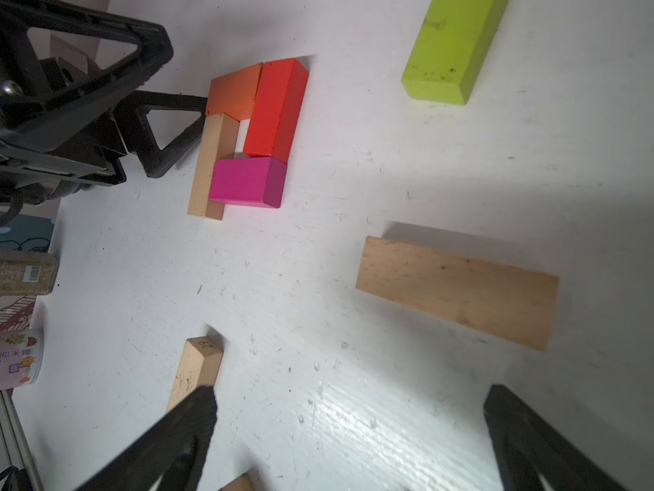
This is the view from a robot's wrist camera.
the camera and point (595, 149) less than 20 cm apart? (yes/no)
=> Yes.
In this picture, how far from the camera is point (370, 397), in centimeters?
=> 13.3 cm.
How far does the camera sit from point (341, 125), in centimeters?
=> 16.5 cm.
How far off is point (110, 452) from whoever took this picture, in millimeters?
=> 278 mm.
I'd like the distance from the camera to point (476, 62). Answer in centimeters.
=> 11.5 cm.
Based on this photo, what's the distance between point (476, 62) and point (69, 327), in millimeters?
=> 507 mm.
